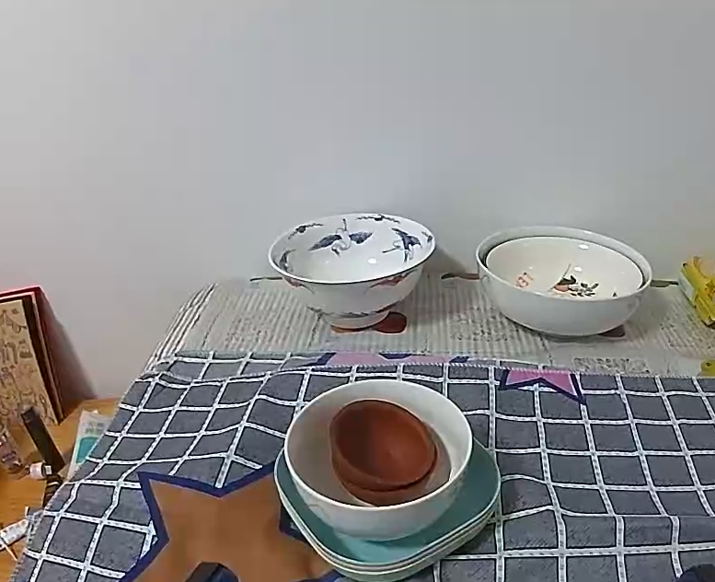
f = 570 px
Say the depth of the point at (597, 476). I need it in m.
Answer: roughly 0.395 m
In this image, which is closer: the point at (259, 109) or the point at (144, 505)?
Answer: the point at (144, 505)
Estimate depth: the point at (550, 76). I need it in m.
Answer: roughly 0.608 m
How far does the point at (29, 511) lie from the point of view of this shot, in m?
Answer: roughly 0.637 m
What's the camera's distance to the point at (139, 72), in m?
Answer: roughly 0.651 m
Work out how far the point at (462, 53) is from the camera's viewpoint. I need it in m.
Answer: roughly 0.612 m
What distance is there between the point at (259, 109) and the point at (29, 511), in m?
Answer: roughly 0.593 m
The point at (550, 76) from the point at (144, 505), distance, in m?
Answer: roughly 0.602 m
